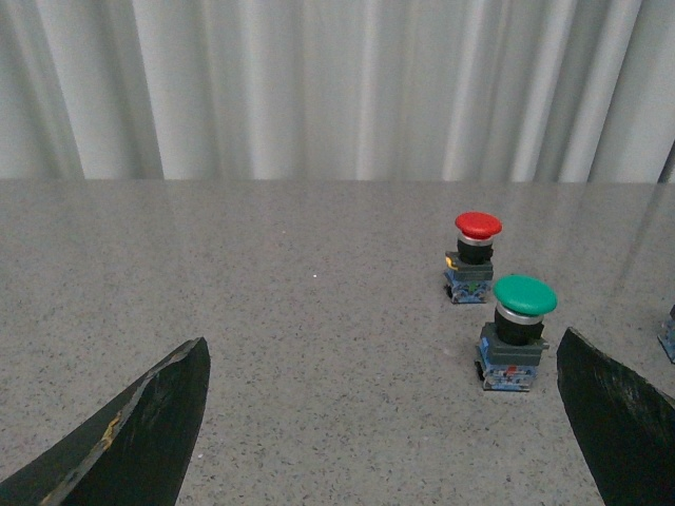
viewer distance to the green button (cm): 25.2
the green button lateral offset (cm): right 10.1
